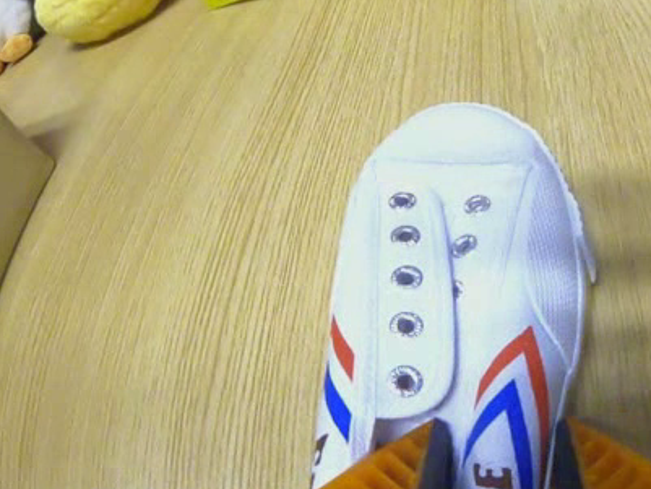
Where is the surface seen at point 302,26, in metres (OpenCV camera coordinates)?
(-0.026, -0.180, 0.366)

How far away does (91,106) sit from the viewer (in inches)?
16.22

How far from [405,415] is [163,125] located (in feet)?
0.918

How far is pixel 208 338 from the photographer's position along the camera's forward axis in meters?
0.222

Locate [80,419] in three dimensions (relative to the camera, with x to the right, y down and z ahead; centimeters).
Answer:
(-12.4, 9.3, 22.3)

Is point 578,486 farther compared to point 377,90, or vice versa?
point 377,90

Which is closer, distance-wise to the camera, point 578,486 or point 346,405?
point 578,486

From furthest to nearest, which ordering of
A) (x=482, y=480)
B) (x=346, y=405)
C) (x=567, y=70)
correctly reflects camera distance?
(x=567, y=70) → (x=346, y=405) → (x=482, y=480)

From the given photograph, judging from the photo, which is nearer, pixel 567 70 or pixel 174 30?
pixel 567 70

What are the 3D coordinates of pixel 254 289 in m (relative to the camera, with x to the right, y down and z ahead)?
(-0.032, 0.022, 0.228)

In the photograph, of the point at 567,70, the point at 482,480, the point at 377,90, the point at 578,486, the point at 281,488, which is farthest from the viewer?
the point at 377,90

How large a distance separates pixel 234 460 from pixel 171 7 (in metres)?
0.496

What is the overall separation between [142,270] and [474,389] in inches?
7.34

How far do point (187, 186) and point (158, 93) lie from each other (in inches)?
5.30

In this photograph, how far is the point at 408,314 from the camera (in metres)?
0.151

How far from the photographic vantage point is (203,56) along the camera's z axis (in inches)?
15.40

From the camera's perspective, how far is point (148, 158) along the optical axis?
0.323m

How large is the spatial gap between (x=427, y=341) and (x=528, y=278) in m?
0.036

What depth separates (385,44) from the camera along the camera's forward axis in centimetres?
31.7

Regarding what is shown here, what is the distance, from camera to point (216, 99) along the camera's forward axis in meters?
0.338

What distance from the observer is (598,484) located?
98mm

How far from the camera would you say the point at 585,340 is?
0.160m

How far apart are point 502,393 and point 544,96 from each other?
18.2cm
